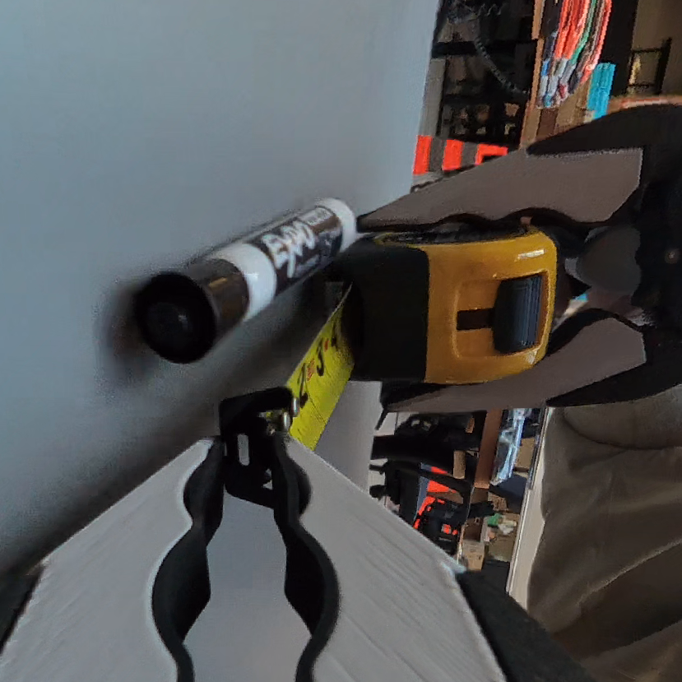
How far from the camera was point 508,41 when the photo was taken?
4.167 metres

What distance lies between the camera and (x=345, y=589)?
3.44 inches

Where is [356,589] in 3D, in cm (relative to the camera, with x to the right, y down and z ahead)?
(0.2, 3.4, 8.7)

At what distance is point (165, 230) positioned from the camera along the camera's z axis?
0.147m

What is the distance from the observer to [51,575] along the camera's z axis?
0.276 feet

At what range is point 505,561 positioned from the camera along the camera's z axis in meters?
3.075

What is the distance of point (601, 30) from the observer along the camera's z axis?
4.320 metres

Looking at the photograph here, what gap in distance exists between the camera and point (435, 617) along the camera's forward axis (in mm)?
83

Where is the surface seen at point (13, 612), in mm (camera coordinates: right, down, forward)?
(-43, 35, 76)

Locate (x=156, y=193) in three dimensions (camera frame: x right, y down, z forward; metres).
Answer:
(-0.038, -0.028, 0.143)

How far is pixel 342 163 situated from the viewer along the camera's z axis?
11.36 inches

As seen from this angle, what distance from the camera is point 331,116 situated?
26.6 centimetres
